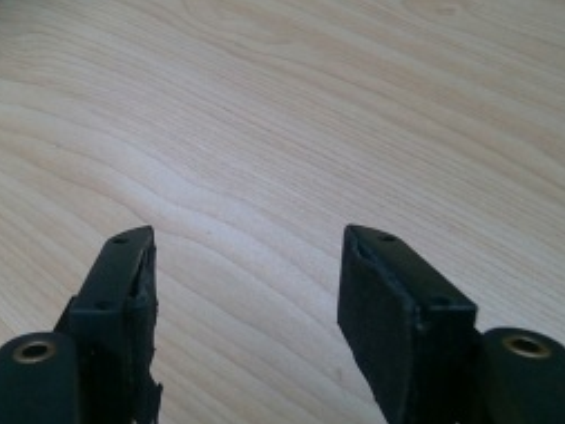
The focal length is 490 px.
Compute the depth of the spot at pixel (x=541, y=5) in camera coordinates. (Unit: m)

about 0.281 m

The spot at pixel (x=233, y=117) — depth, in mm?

about 237 mm

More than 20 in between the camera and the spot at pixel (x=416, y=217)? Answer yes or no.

no

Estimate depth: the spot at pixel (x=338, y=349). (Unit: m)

about 0.180 m

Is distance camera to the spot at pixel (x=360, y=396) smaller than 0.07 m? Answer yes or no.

no

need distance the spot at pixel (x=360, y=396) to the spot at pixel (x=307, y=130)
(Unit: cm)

about 12.0 cm

